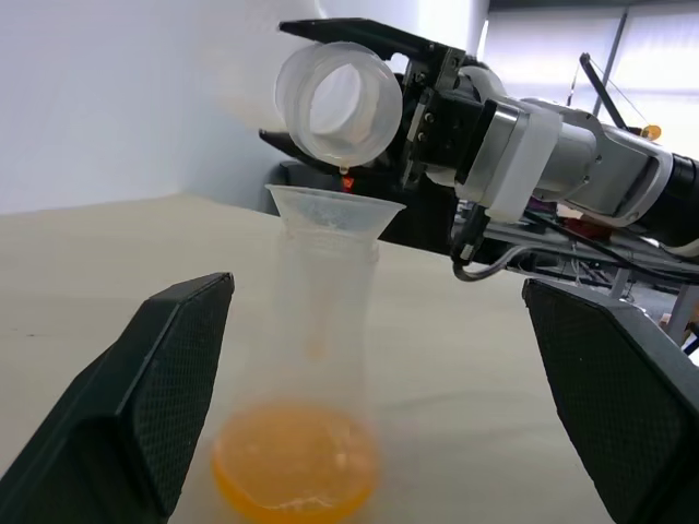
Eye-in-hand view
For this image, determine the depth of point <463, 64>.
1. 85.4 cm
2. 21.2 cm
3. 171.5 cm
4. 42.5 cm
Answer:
2. 21.2 cm
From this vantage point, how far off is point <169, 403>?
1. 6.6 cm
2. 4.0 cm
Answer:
1. 6.6 cm
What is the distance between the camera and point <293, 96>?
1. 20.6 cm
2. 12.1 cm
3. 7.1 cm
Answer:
1. 20.6 cm
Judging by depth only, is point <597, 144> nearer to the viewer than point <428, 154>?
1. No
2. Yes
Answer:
1. No
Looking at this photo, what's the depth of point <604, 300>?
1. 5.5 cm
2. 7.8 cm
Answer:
2. 7.8 cm
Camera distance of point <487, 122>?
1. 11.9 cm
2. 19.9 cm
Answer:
2. 19.9 cm
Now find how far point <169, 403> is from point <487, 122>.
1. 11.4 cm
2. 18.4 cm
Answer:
2. 18.4 cm
